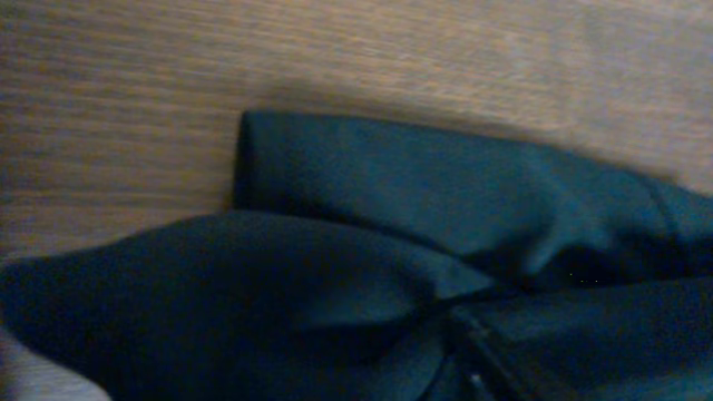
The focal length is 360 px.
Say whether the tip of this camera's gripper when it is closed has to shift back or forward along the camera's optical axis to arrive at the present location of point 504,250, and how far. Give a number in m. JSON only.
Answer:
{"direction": "forward", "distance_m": 0.018}

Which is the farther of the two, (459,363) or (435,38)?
(435,38)

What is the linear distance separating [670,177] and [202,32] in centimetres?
17.2

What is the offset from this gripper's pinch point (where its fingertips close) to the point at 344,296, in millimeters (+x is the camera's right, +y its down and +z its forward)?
(-2, -8, 1)

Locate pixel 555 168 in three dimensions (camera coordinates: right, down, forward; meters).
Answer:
(0.064, -0.011, 0.117)

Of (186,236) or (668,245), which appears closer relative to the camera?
(186,236)

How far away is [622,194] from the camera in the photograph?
0.413ft

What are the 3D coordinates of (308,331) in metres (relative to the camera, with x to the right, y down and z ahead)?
(-0.013, 0.034, 0.094)

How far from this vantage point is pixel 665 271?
132mm

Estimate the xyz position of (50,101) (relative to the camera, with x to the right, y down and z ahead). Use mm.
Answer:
(-75, -24, 87)

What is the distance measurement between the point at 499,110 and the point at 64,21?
4.86 inches

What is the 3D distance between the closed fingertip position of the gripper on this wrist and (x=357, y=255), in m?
0.019

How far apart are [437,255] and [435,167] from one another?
2.6 cm

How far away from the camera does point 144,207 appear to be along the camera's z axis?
0.093 m

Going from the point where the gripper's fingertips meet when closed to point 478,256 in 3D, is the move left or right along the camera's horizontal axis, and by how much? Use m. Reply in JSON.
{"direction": "right", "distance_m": 0.038}

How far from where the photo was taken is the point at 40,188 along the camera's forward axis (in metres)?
0.087

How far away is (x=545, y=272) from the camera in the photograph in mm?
118

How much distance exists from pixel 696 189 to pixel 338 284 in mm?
151

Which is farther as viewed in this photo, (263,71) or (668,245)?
(668,245)

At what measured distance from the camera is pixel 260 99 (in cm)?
10.0

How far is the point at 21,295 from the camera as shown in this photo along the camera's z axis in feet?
0.271

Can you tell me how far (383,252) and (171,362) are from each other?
0.058 metres

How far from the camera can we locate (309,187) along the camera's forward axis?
9.8 cm

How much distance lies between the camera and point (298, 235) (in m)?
0.093

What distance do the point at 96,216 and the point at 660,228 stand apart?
0.589 ft
